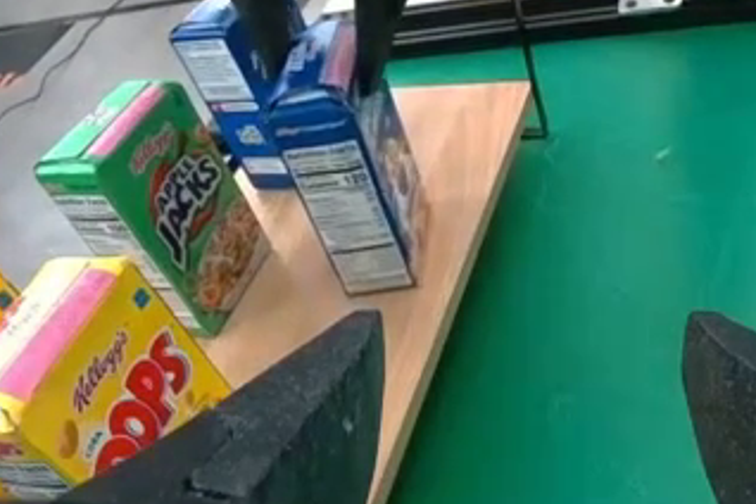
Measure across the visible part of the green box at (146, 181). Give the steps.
Physical size ≈ 12.7 cm
Opposite edges: (95, 113), (237, 303)
Apparent size = √((237 - 95)² + (303 - 113)²) = 237 px
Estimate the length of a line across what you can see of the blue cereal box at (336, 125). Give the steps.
Physical size ≈ 13.3 cm
Opposite edges: (299, 39), (406, 283)
Apparent size = √((406 - 299)² + (283 - 39)²) = 266 px
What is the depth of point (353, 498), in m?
0.090
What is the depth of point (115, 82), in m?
2.820
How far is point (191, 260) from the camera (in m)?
0.401
